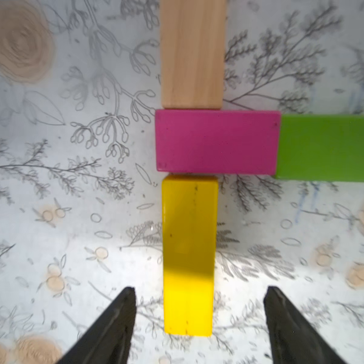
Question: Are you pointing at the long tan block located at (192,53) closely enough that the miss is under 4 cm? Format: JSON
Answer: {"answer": false}

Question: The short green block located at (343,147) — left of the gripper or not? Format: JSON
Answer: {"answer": false}

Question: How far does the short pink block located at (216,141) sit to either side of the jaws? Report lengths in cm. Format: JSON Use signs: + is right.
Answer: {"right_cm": 0.7}

